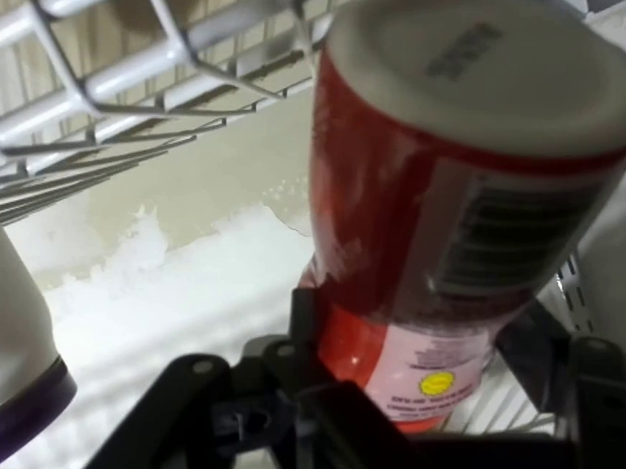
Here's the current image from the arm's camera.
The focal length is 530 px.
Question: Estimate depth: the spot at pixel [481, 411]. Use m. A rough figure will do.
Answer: ~0.50m.

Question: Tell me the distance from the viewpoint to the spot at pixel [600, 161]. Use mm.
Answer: ~89mm.

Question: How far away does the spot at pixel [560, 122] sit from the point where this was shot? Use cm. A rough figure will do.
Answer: ~9cm.

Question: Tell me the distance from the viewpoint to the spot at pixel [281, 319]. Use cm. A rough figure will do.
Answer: ~49cm.

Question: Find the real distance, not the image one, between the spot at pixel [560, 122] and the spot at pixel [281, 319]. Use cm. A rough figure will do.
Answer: ~42cm.

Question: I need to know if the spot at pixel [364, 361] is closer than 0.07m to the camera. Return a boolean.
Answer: False

